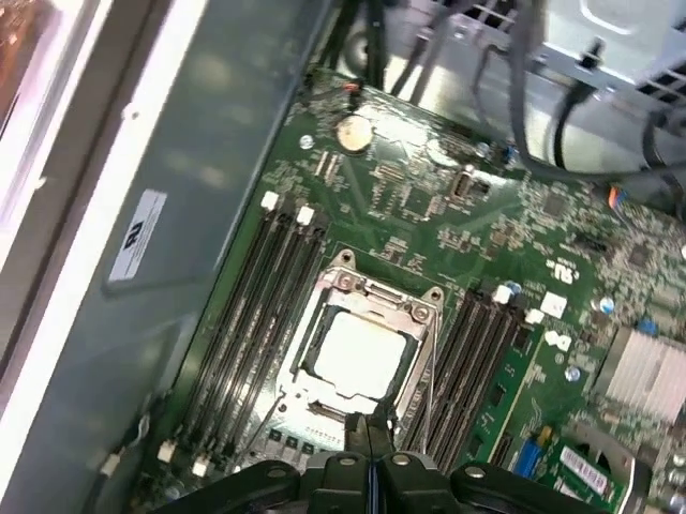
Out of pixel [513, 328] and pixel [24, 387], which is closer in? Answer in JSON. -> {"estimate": "pixel [24, 387]"}
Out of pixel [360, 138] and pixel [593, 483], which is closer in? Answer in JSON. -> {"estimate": "pixel [593, 483]"}
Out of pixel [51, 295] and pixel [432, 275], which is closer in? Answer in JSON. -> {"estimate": "pixel [51, 295]"}
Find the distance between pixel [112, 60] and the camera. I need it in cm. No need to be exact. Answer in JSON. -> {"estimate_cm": 9}
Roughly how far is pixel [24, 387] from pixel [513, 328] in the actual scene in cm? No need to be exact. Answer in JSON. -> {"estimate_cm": 22}
